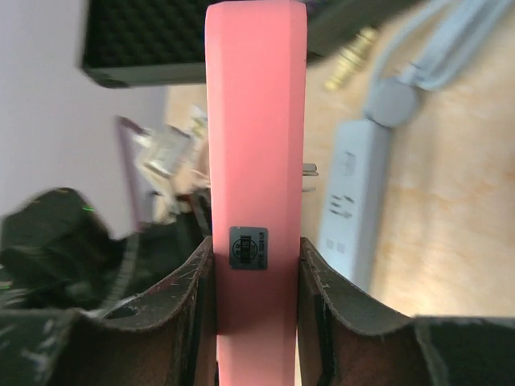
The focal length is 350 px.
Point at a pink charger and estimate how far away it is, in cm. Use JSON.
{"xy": [256, 30], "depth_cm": 10.1}
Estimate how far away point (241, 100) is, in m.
0.106
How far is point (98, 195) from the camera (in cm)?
74.6
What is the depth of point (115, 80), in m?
0.406
